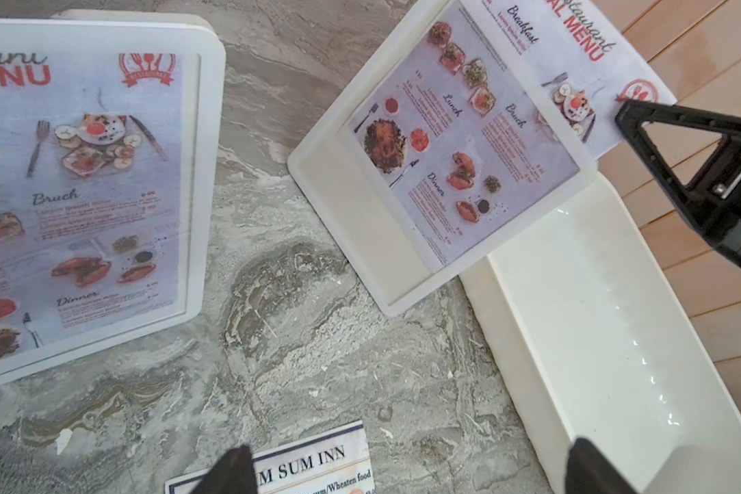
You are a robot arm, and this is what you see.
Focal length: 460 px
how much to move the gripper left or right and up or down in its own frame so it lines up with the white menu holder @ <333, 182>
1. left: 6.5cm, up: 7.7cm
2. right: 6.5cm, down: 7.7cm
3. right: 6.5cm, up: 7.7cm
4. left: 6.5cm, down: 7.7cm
4

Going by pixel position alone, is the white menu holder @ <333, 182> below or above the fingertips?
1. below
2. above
2

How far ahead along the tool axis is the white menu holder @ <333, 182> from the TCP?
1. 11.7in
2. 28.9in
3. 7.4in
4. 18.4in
1

